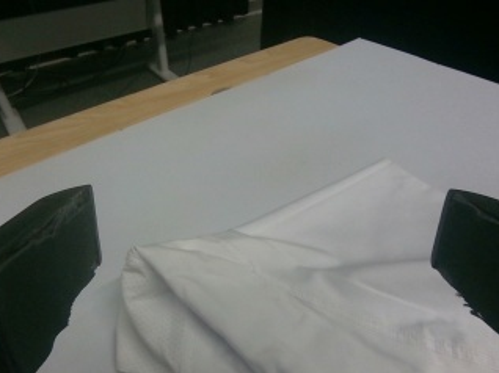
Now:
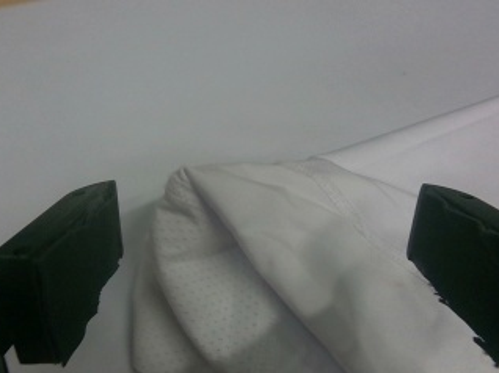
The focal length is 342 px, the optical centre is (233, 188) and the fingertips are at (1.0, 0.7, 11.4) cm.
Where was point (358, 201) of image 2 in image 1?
[252, 253]
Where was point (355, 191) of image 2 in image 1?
[249, 247]
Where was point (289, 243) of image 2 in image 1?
[200, 281]
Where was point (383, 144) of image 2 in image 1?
[277, 214]
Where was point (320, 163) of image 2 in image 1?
[229, 233]
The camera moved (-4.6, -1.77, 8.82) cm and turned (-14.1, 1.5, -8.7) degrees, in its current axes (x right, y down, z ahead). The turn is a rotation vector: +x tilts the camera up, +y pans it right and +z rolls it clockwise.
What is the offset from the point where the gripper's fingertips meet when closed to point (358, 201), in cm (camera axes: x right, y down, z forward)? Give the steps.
Match in image 1: (252, 253)
Lens distortion: small
With the camera's turn undone = (252, 253) rotated by (14.1, -1.5, 8.7) degrees = (239, 170)
Shift in x = 239 − 358 = -119 px
Pixels from centre = 239 − 233 = 6 px
Depth = (focal length × move right − pixels from centre × move ahead) / shift = (342 × (-4.6) − 6 × 8.82) / (-119) = (-1573.2 − 52.92) / (-119) = -1626.12 / (-119) = 13.7 cm
Right of the camera = (x − centre x) × depth / focal length = (358 − 233) × 13.7 / 342 = 5.0 cm
Down from the camera = (y − centre y) × depth / focal length = (201 − 188) × 13.7 / 342 = 0.5 cm
Offset = (right, down, depth) − fingertips = (5.0, 0.5, 13.7) − (1.0, 0.7, 11.4) = (4.0, -0.2, 2.3) cm
Between the fingers? no
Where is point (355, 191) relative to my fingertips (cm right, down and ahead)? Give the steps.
Match in image 1: (249, 247)
Lens distortion: small
With the camera's turn undone = (249, 247) rotated by (14.1, -1.5, 8.7) degrees = (237, 164)
Shift in x = 237 − 355 = -118 px
Pixels from centre = 237 − 233 = 4 px
Depth = (focal length × move right − pixels from centre × move ahead) / shift = (342 × (-4.6) − 4 × 8.82) / (-118) = (-1573.2 − 35.28) / (-118) = -1608.48 / (-118) = 13.6 cm
Right of the camera = (x − centre x) × depth / focal length = (355 − 233) × 13.6 / 342 = 4.9 cm
Down from the camera = (y − centre y) × depth / focal length = (191 − 188) × 13.6 / 342 = 0.1 cm
Offset = (right, down, depth) − fingertips = (4.9, 0.1, 13.6) − (1.0, 0.7, 11.4) = (3.9, -0.6, 2.2) cm
Between the fingers? no
